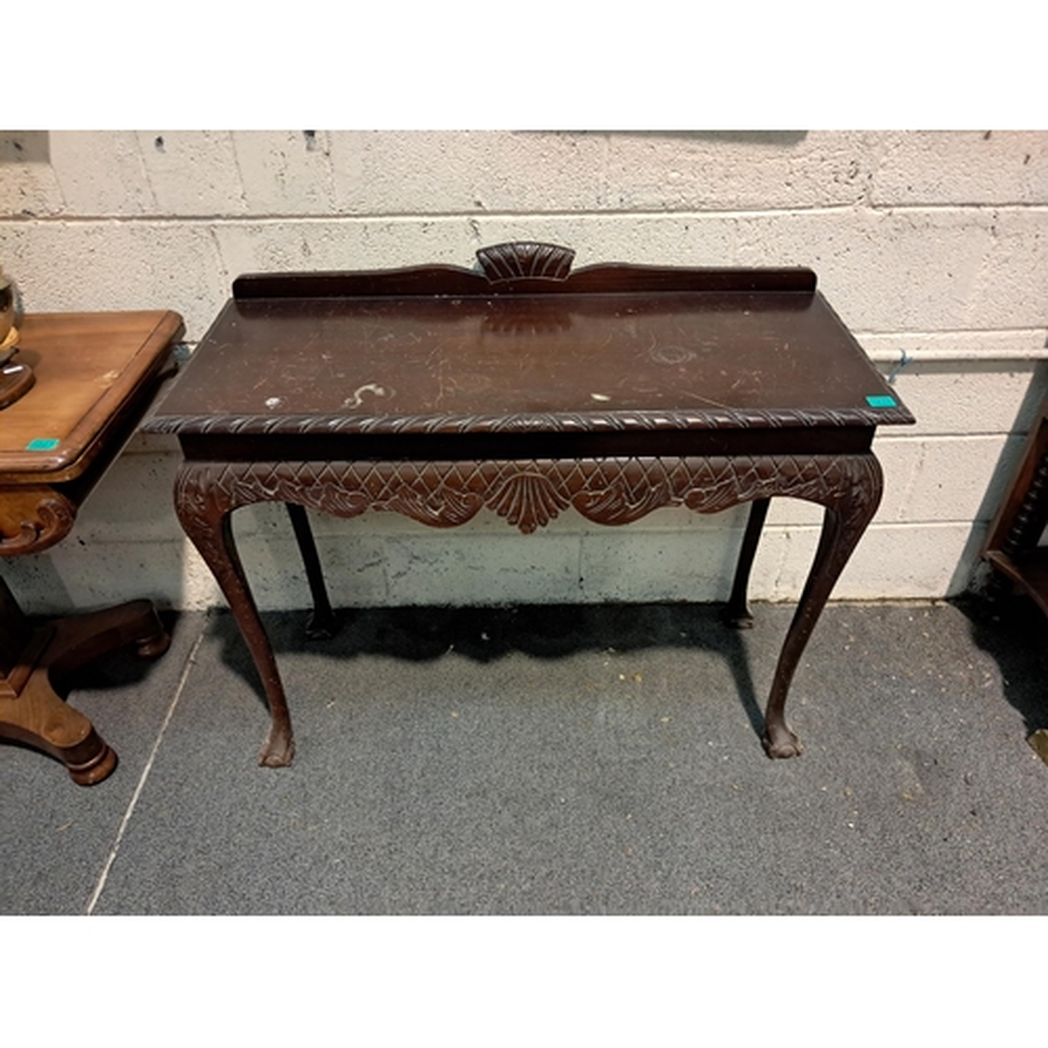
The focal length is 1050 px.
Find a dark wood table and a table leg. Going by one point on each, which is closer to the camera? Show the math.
Dark wood table: at (525, 413), depth ~ 147.5 cm
Table leg: at (820, 590), depth ~ 168.8 cm
Depths: 147.5 < 168.8
Closer: dark wood table
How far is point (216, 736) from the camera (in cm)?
197.5
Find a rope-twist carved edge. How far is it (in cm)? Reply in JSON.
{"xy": [520, 422], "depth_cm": 146.0}
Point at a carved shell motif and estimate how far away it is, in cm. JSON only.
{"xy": [525, 263], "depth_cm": 174.8}
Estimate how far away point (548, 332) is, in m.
1.689
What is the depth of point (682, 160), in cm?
174.6
